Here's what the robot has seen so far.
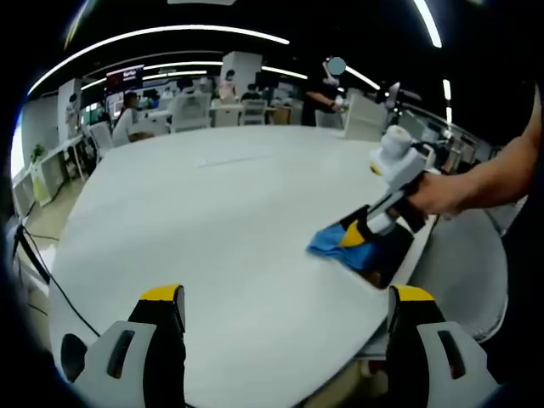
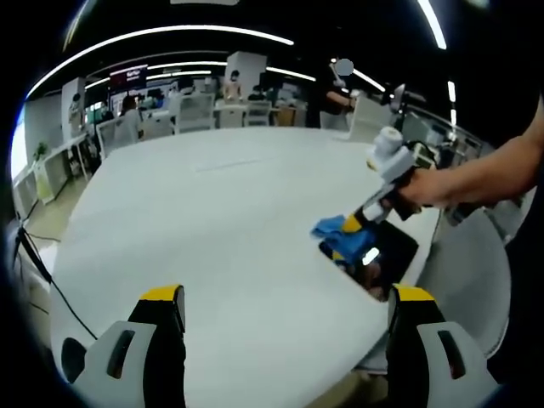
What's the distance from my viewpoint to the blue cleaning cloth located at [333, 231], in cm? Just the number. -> 31.8
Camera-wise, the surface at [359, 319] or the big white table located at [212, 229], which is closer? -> surface at [359, 319]
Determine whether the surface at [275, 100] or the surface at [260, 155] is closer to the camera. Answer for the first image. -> surface at [260, 155]
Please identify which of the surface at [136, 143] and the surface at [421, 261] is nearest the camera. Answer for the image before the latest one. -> surface at [421, 261]
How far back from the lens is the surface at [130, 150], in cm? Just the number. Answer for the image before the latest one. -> 63.5
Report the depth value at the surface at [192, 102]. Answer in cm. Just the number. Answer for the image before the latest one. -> 161.0
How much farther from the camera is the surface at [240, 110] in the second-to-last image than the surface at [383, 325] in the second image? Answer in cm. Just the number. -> 261.2
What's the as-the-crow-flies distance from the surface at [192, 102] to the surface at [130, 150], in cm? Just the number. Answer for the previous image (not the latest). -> 135.5
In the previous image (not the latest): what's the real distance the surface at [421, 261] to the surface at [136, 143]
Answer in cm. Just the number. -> 132.7
